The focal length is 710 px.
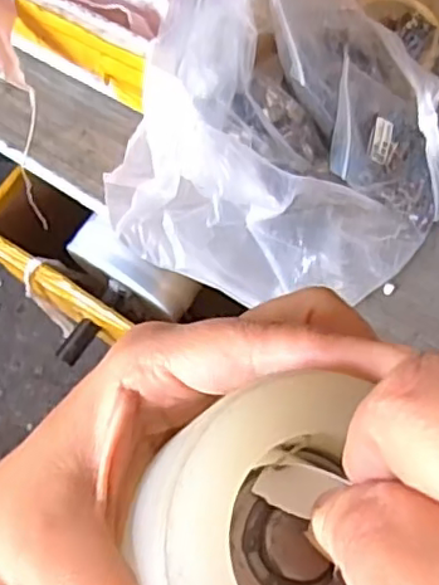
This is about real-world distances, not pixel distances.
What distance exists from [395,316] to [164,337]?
371 millimetres

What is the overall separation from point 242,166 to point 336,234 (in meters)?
0.118

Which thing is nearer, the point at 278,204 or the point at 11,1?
the point at 278,204

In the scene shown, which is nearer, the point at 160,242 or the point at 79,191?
the point at 160,242

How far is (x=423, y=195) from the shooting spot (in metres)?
0.523

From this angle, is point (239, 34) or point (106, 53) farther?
point (106, 53)

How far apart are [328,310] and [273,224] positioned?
30.2cm

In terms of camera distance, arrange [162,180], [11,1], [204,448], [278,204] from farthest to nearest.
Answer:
1. [11,1]
2. [162,180]
3. [278,204]
4. [204,448]

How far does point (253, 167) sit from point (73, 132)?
0.223 metres

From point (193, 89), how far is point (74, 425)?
26.1 cm

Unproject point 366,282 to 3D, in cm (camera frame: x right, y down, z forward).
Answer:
(11.1, -0.8, 52.7)

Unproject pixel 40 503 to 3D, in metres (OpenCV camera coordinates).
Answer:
(-0.044, 0.052, 0.180)

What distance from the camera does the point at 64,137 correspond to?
0.608 meters

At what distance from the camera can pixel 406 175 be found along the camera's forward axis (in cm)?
51.6

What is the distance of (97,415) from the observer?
19.1cm

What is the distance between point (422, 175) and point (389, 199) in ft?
0.098

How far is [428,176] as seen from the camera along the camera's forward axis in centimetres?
51.7

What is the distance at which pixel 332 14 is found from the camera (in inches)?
20.47

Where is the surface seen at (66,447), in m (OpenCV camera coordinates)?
(-0.040, 0.040, 0.190)

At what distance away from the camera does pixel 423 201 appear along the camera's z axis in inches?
20.70

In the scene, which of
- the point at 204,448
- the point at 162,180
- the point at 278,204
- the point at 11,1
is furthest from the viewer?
the point at 11,1

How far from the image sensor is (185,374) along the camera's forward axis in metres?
0.182

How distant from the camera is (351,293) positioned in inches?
20.62
